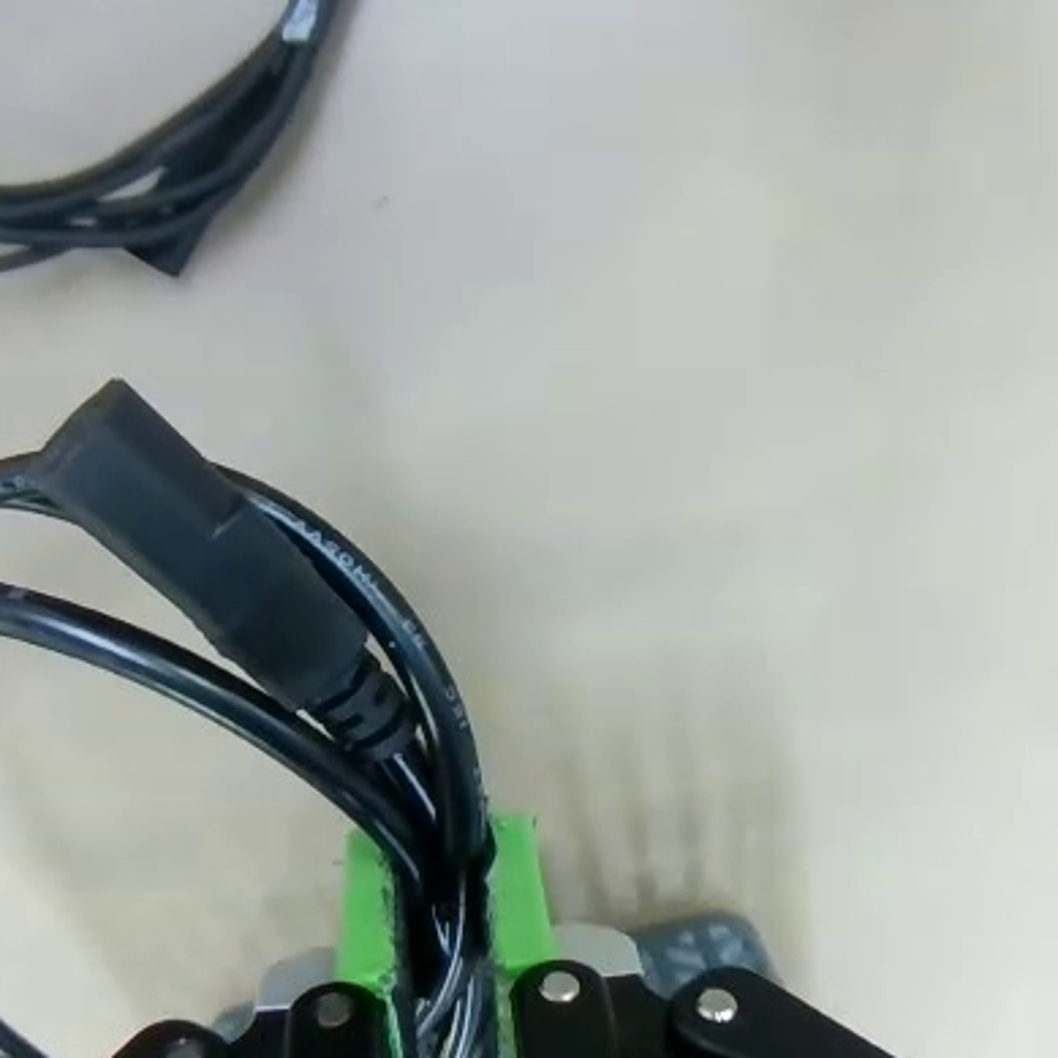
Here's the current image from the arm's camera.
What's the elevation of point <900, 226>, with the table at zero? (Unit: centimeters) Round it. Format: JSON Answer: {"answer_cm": 0}
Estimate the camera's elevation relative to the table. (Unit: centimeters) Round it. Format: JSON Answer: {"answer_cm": 25}
